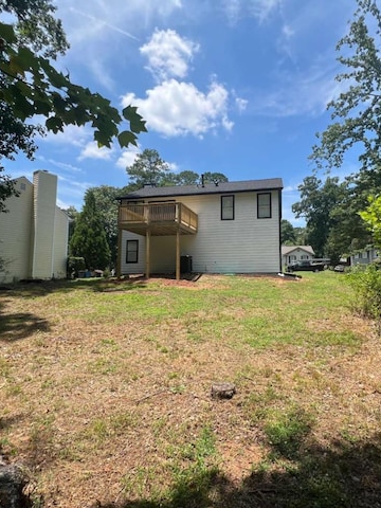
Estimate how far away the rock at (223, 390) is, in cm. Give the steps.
Edge pixels: (210, 390), (236, 390)
Actual size ≈ 30.2 cm
Size in the image = 236 - 210 = 26 px
Focal length ≈ 290 px
Distance = focal length × actual size / size in the image = 290 × 30.2 / 26 = 336.8 cm
